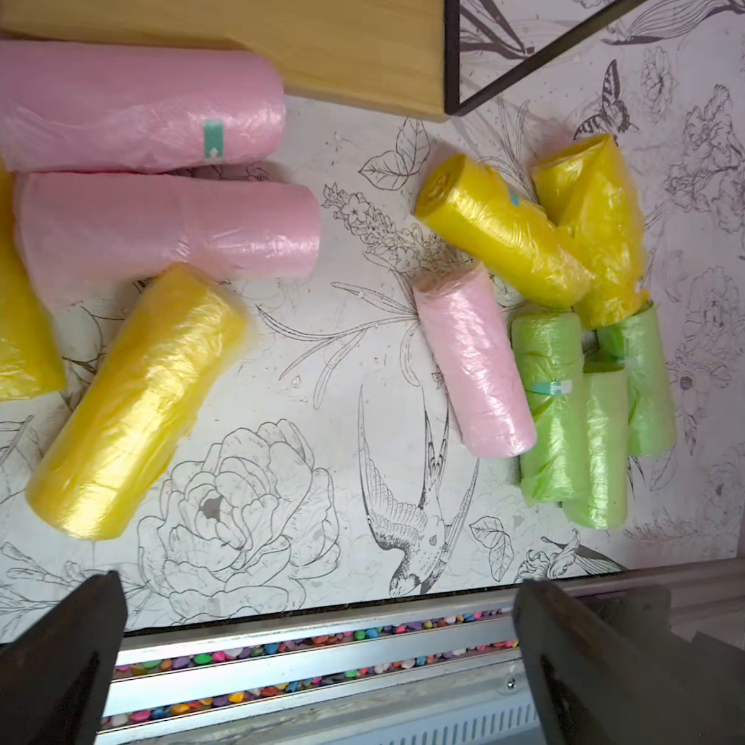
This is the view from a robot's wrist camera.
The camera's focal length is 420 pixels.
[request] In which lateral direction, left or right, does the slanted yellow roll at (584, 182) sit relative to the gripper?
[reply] right
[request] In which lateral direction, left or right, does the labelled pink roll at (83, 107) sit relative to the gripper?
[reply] left
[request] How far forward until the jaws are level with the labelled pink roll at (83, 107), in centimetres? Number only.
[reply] 16.0
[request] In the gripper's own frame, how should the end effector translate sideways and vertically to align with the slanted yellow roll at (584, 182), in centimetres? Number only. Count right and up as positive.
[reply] 19.8, 6.2
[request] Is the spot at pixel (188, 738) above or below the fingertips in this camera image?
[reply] below
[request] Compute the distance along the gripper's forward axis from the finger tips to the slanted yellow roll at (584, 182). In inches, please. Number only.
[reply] 10.9
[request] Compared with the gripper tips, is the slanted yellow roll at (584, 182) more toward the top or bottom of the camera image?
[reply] top
